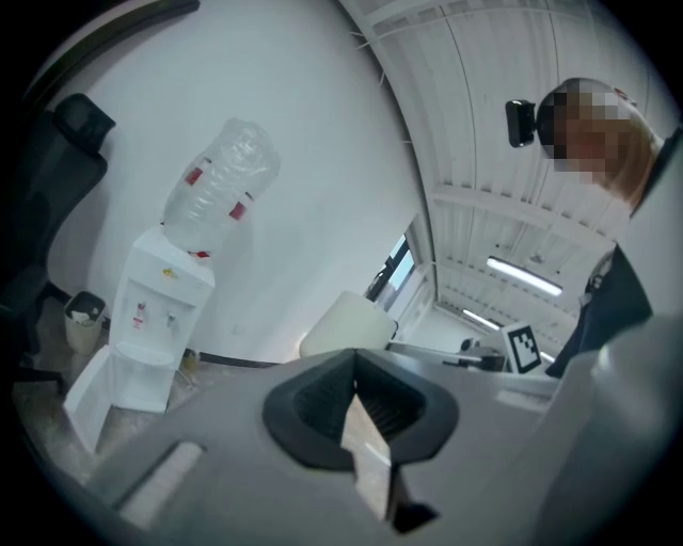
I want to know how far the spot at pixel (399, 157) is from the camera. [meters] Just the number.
1.466
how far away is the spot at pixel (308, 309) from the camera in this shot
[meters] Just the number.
1.424
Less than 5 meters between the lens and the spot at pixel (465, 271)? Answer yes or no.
Yes
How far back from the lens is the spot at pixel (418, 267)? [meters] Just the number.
3.645
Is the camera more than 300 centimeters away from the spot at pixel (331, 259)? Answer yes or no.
No
